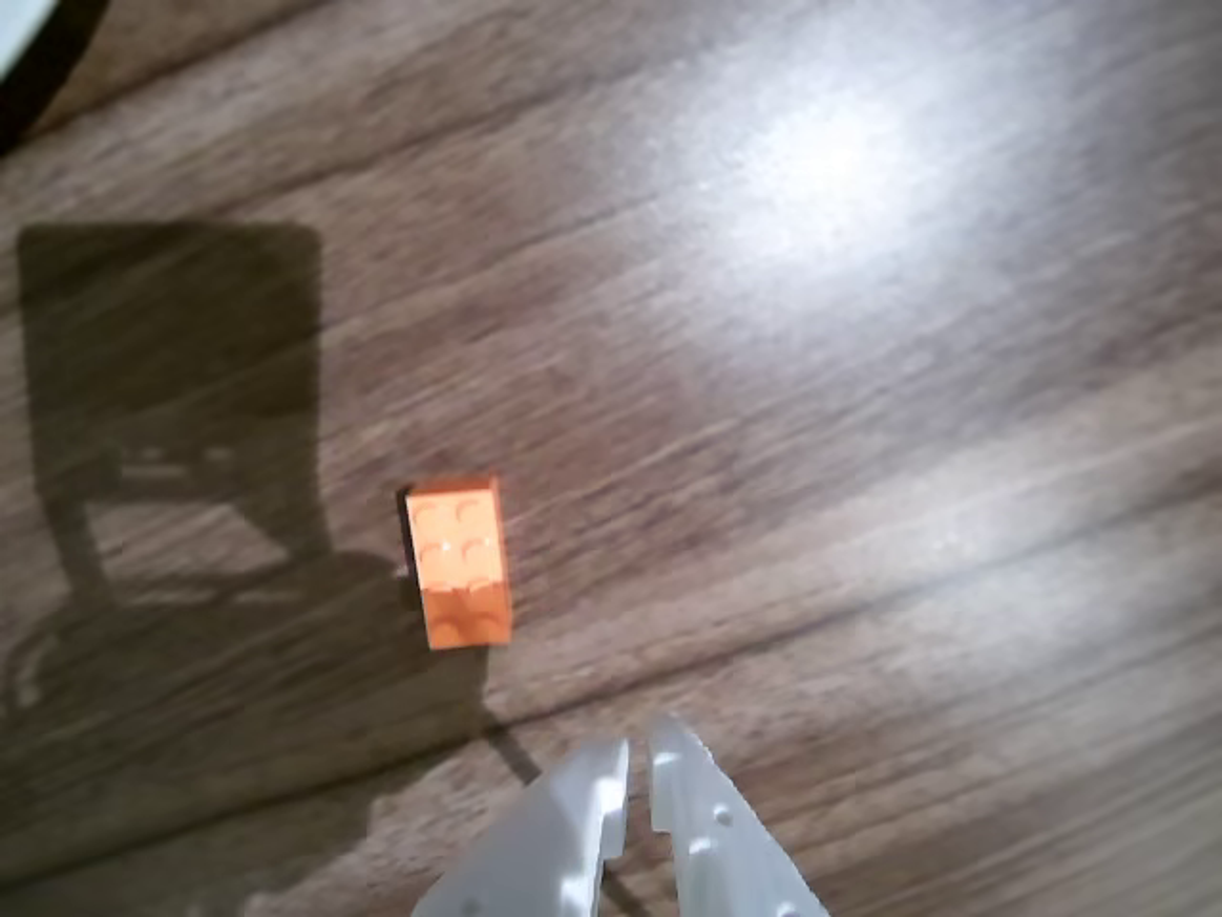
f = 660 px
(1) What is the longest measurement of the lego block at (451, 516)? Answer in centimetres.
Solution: Somewhere around 3.5 centimetres.
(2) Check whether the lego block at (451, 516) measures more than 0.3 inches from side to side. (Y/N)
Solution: Y
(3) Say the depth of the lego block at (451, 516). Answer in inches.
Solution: Its depth is about 5.2 inches.
